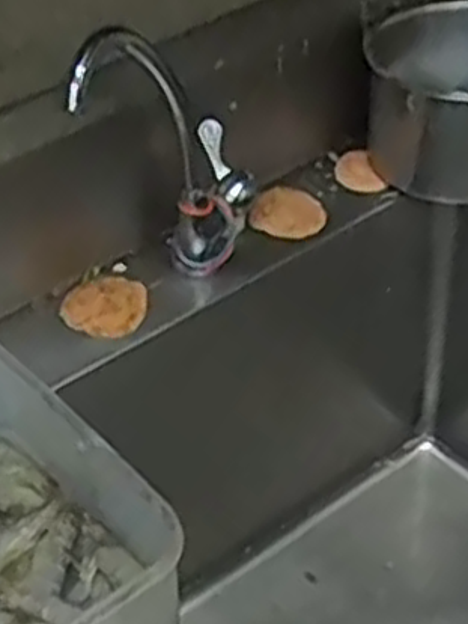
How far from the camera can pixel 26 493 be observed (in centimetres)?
66.3

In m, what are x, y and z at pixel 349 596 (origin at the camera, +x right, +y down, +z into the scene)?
(0.115, 0.283, 1.015)

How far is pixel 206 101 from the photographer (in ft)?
2.876

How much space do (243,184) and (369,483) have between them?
1.324ft

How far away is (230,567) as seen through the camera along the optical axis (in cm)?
104.6

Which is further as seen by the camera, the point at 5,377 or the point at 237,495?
the point at 237,495

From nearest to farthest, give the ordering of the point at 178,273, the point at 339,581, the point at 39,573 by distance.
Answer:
the point at 39,573 < the point at 178,273 < the point at 339,581

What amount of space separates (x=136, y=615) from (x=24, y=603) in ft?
0.254

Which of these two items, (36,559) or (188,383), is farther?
(188,383)

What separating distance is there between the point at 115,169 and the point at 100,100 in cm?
7.4

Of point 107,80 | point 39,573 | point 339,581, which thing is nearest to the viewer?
point 39,573

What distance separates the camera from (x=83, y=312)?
830 mm

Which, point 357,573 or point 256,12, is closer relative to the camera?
point 256,12

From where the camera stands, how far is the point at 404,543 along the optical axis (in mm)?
1055

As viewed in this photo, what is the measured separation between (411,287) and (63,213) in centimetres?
35.0

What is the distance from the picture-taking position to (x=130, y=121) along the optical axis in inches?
32.92

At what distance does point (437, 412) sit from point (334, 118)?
0.330m

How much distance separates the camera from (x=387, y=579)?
1.023 meters

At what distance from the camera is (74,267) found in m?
0.926

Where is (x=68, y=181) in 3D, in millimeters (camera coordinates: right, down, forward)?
(-143, -112, 872)

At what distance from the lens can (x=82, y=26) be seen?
80.4cm

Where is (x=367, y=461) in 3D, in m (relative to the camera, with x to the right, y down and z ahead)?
(0.146, 0.164, 1.117)

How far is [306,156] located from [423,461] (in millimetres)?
375
